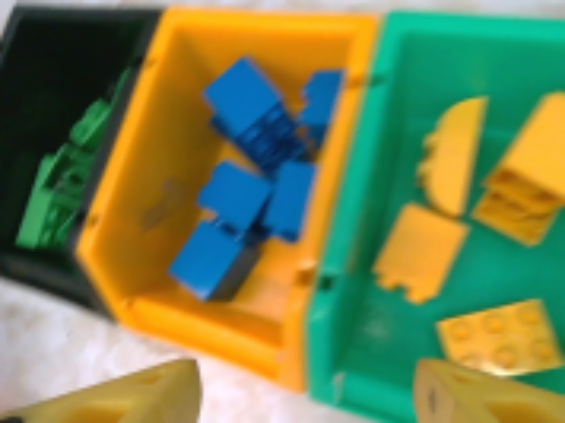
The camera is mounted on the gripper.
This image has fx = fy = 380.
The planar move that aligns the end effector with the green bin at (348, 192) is 17 mm to the right and 21 mm up.
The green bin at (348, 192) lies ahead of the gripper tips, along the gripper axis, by 77 mm.
